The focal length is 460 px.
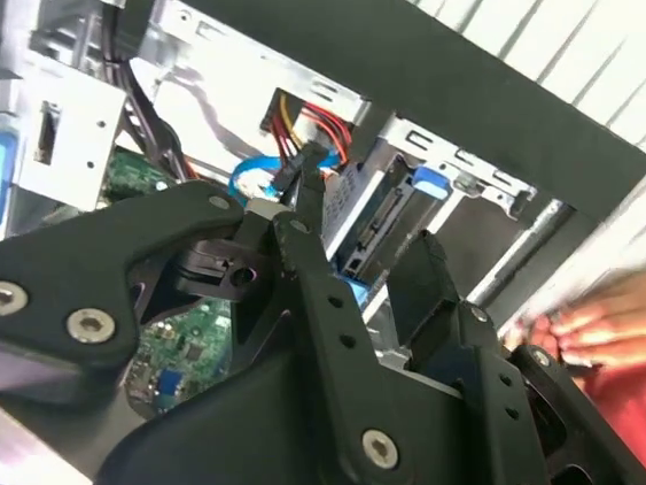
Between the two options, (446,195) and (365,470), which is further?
(446,195)

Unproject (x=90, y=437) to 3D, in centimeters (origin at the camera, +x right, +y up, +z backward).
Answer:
(-3.2, -2.7, -6.3)

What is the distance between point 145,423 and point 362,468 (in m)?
0.031

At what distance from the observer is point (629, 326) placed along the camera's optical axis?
1.441 feet

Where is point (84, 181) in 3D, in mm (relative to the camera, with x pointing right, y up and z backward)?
(-105, 27, -202)

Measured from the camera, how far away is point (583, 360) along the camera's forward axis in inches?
18.17

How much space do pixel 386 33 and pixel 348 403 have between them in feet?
0.467

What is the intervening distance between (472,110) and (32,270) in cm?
16.6

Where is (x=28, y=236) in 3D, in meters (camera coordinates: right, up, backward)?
(-0.049, 0.001, -0.075)

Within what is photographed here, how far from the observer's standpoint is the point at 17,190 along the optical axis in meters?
0.214

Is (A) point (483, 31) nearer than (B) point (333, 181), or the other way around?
(B) point (333, 181)

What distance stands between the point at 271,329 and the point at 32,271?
0.047m

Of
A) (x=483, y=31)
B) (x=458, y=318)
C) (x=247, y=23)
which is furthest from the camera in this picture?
(x=483, y=31)

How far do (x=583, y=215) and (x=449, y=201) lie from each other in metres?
0.064

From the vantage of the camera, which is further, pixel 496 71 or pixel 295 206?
pixel 496 71

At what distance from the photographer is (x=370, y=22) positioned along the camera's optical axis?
16.4cm

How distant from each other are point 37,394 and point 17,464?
1.0 centimetres

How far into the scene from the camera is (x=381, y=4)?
0.161 meters

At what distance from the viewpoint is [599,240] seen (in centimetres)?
45.0

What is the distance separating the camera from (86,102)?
18.3cm

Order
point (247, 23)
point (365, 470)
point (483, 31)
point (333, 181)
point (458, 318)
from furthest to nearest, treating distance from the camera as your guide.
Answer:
1. point (483, 31)
2. point (333, 181)
3. point (247, 23)
4. point (458, 318)
5. point (365, 470)

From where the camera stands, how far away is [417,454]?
75mm

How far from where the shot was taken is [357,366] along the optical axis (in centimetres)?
7.7
